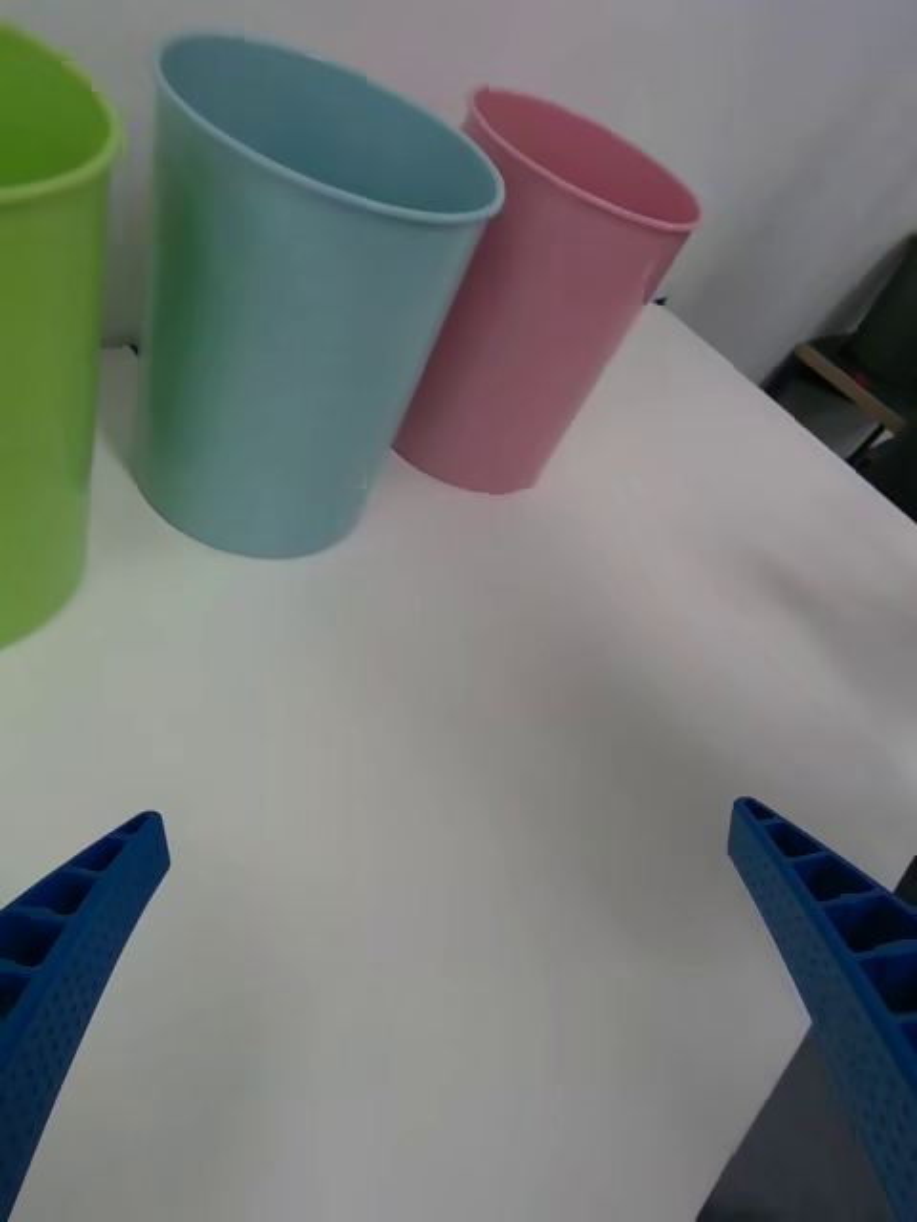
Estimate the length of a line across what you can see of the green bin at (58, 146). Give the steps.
Physical size ~ 23.8 cm
Opposite edges: (60, 54), (60, 606)
Size in pixels = 606 - 54 = 552 px
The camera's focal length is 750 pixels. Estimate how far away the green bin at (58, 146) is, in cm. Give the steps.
Distance = focal length * physical size / size in pixels = 750 * 23.8 / 552 = 32.3 cm
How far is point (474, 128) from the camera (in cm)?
42.9
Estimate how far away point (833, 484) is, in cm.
83.0
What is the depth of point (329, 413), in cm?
38.2
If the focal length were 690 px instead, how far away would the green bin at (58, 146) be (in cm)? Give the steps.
Distance = focal length * physical size / size in pixels = 690 * 23.8 / 552 = 29.8 cm
